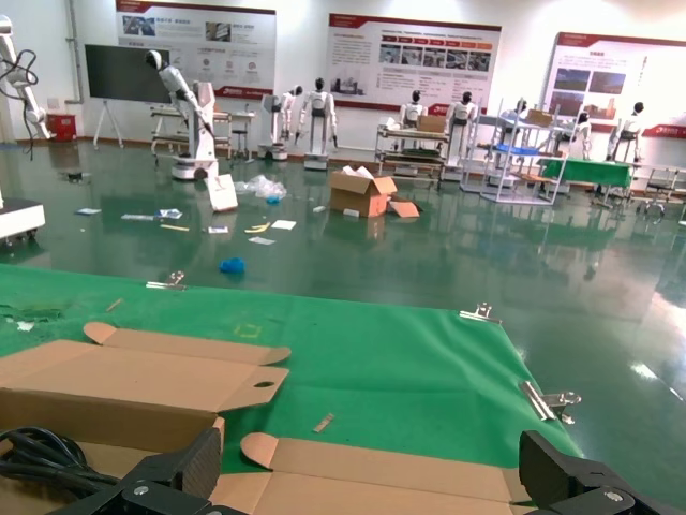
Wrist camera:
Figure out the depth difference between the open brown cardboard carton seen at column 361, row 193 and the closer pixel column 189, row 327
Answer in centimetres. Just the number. 360
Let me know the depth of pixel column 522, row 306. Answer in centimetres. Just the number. 272
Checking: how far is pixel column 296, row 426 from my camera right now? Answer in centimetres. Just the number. 47
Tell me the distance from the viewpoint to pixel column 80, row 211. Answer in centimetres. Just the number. 370
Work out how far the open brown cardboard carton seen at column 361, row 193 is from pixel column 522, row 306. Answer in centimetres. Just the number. 207
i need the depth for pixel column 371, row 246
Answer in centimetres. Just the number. 357
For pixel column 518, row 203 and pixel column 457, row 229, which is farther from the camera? pixel column 518, row 203
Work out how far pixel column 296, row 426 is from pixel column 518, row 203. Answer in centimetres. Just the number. 571
